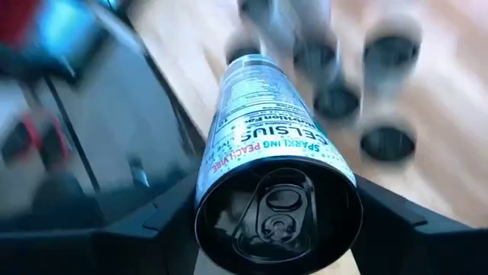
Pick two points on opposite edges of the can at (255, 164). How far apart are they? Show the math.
True span ≈ 4.9 cm
Endpoints: (201, 164), (346, 164)
Apparent span = 346 − 201 = 145 px
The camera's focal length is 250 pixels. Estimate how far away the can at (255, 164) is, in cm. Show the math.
Depth = focal length × true span ÷ apparent span = 250 × 4.9 ÷ 145 = 8.4 cm
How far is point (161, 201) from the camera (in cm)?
7.5
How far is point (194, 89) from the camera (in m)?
0.57
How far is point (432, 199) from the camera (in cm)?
36.8
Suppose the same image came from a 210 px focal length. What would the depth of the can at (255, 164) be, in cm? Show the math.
Depth = focal length × true span ÷ apparent span = 210 × 4.9 ÷ 145 = 7.1 cm
